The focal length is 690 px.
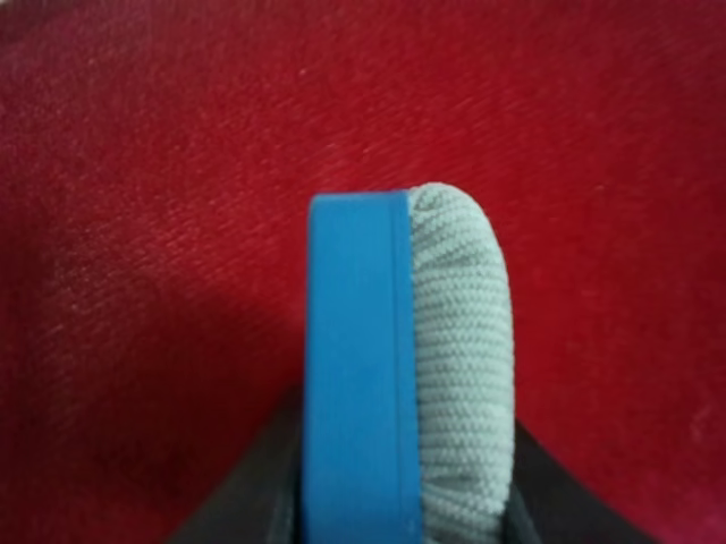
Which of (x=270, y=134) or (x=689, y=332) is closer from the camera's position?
(x=270, y=134)

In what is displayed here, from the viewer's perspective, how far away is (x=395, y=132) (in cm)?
21.5

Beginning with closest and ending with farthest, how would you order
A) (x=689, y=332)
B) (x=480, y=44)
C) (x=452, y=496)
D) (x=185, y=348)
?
(x=452, y=496) < (x=185, y=348) < (x=480, y=44) < (x=689, y=332)

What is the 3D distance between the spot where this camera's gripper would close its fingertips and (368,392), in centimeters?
3.7

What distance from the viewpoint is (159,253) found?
19.1cm

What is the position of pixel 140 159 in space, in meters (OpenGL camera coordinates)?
(-0.062, 0.031, -0.190)

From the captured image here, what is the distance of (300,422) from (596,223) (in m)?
0.17

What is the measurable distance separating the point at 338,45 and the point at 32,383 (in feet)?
0.42

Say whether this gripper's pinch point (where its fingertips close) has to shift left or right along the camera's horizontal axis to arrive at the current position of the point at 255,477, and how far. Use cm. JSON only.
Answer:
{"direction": "left", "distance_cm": 1.8}

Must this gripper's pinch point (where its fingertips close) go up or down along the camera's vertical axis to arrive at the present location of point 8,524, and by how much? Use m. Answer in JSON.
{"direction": "down", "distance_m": 0.036}

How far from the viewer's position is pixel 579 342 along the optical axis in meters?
0.23

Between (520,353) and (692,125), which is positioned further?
(692,125)

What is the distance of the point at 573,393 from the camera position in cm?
23.3

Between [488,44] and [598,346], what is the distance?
107mm

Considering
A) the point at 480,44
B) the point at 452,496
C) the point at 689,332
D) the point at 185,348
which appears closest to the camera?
the point at 452,496

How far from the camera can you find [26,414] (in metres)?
0.18

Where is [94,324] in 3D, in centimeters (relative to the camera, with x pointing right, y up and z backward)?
(-7.2, -1.4, -18.6)

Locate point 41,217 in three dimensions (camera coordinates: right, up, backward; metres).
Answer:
(-0.085, 0.015, -0.182)

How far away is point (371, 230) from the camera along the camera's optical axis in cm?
9.3

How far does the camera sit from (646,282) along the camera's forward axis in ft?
0.80

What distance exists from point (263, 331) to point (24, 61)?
3.74 inches

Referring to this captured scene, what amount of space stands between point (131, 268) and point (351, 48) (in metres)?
0.09

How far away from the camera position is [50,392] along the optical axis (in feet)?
0.60

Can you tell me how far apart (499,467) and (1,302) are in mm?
145

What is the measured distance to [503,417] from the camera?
8.5 centimetres

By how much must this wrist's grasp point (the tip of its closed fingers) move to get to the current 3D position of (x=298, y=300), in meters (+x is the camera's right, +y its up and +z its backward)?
(-0.023, 0.020, -0.083)
